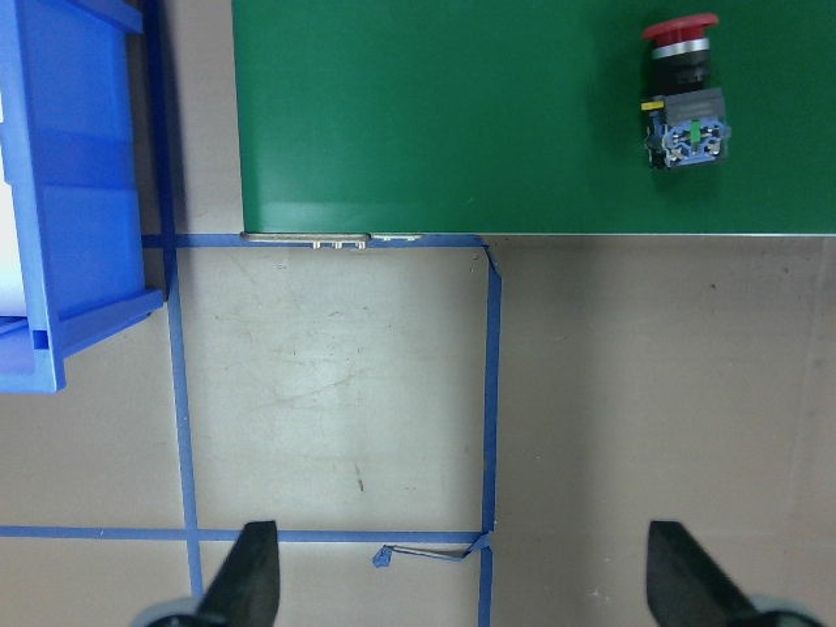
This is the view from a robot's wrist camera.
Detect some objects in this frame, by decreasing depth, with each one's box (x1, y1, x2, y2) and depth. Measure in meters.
green board: [234, 0, 836, 234], 0.358 m
blue plastic bin: [0, 0, 162, 393], 0.344 m
red emergency stop button: [643, 13, 718, 48], 0.328 m

